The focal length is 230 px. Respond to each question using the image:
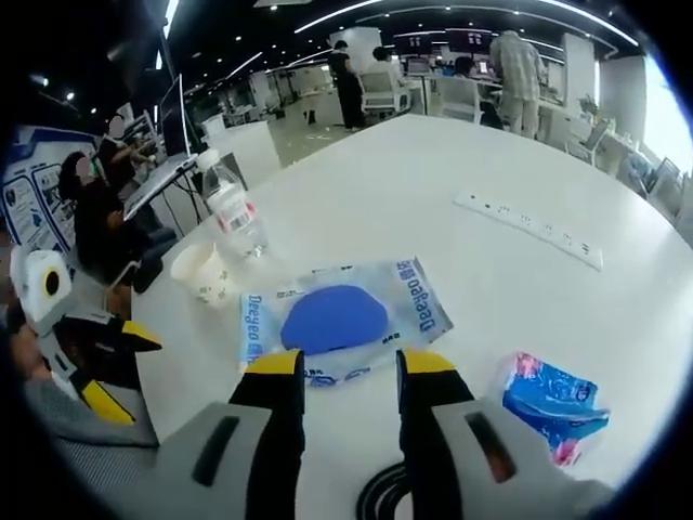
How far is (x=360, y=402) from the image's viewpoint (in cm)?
16.9

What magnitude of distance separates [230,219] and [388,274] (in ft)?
0.69

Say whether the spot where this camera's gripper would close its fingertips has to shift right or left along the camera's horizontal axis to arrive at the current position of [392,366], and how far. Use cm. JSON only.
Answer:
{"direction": "right", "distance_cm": 2.7}

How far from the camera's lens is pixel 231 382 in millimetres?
194

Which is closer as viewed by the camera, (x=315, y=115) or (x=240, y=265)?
(x=240, y=265)

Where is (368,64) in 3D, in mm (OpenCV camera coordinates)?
(224, -2337, 2071)

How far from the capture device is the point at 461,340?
19.0 centimetres

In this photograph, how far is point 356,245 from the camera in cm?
31.1

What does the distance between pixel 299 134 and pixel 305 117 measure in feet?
3.09

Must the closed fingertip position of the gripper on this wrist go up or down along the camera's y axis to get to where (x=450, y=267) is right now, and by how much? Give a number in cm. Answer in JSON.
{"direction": "up", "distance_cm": 4.2}

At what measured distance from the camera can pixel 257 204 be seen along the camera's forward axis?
46.0 centimetres

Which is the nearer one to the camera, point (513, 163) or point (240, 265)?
point (240, 265)

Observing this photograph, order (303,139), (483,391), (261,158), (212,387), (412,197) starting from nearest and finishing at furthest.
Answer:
(483,391), (212,387), (412,197), (261,158), (303,139)

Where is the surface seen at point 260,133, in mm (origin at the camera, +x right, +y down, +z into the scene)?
(-755, -1023, 1623)

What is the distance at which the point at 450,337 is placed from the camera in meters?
0.20

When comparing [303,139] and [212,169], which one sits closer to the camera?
[212,169]

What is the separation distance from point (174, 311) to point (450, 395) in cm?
38.3

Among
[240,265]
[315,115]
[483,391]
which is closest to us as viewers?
[483,391]

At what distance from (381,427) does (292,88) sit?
5855mm

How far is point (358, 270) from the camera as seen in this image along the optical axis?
257mm

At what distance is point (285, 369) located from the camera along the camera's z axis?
0.274 ft

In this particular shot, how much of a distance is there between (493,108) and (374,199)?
7.165ft

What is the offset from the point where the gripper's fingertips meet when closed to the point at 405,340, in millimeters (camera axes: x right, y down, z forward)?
(39, 22, 67)

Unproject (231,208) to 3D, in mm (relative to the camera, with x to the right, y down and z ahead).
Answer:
(-152, -60, 259)

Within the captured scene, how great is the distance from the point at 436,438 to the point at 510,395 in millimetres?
112

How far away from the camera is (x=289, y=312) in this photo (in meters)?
0.24

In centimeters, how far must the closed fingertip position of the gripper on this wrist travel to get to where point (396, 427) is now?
9.3
